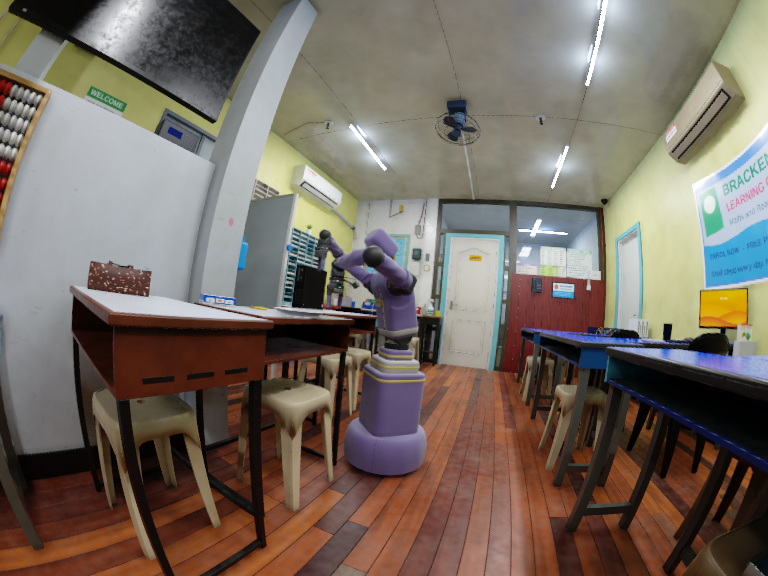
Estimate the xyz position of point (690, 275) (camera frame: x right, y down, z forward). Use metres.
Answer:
(2.790, -0.114, 1.571)

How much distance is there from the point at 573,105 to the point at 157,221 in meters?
3.314

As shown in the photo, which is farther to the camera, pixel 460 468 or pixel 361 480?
pixel 460 468

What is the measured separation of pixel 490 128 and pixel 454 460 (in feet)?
10.327

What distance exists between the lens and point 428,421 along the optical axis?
2011 millimetres

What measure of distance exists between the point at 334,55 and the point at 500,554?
3.293m

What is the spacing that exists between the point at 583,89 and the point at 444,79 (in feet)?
4.284

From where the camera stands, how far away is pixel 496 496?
1.012 meters

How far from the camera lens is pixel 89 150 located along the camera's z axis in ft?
1.876

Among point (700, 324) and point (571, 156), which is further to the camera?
point (571, 156)

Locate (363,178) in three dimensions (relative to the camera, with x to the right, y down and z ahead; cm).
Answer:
(-33.7, -180.0, 452.6)

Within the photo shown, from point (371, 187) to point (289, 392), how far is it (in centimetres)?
441.5

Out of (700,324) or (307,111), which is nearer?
(700,324)

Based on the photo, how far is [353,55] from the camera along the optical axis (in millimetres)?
1916

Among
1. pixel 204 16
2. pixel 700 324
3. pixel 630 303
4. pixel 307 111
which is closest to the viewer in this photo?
pixel 204 16

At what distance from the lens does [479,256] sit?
184.01 inches

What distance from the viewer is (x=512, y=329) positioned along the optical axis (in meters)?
4.304

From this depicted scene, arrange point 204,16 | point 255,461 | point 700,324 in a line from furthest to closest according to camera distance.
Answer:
1. point 700,324
2. point 204,16
3. point 255,461

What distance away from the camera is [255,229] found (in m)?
2.301

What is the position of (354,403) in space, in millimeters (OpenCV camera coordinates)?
(-229, 896, 2121)

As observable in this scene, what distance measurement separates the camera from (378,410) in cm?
126.4

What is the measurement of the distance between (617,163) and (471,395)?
134.30 inches

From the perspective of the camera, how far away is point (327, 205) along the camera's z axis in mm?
4431
